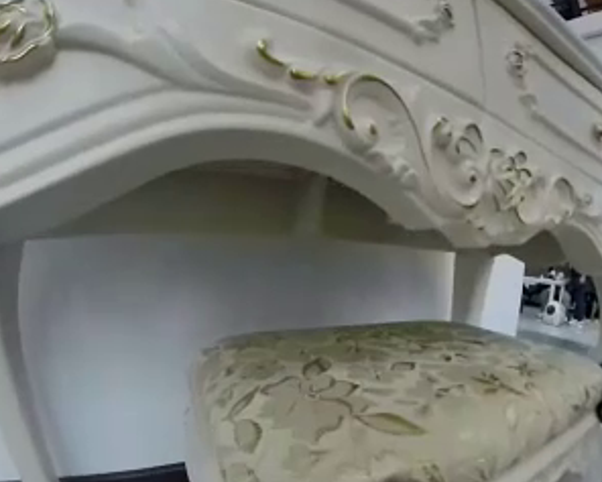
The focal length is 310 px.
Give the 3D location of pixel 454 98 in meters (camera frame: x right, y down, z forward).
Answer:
(0.092, -0.093, 0.181)

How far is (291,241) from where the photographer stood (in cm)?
58.6

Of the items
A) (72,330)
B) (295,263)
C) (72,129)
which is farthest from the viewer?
(295,263)

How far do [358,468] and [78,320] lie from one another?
20.80 inches

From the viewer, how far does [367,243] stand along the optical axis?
24.36 inches

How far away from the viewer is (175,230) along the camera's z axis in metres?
0.474

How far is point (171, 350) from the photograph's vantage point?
49.2 cm

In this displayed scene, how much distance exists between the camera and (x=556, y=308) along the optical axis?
4.589 metres

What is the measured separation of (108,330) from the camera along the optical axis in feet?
1.489

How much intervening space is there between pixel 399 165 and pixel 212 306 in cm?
45.3

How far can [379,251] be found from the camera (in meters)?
0.668

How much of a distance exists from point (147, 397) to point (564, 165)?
2.190ft

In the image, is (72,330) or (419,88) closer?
(419,88)

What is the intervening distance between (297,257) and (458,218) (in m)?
0.432

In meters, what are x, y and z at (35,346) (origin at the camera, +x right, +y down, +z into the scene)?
(-0.448, 0.145, 0.401)

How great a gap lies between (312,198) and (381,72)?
0.300 metres

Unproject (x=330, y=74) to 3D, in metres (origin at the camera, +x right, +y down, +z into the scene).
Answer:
(0.012, -0.073, 0.133)

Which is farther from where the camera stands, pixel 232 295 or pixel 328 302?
pixel 328 302

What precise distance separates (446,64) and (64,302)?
1.876 ft

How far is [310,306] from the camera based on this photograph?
1.966 feet

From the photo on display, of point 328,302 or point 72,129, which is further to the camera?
point 328,302

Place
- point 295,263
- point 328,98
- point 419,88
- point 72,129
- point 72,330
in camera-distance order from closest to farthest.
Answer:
point 72,129
point 328,98
point 419,88
point 72,330
point 295,263

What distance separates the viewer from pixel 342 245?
2.070 ft
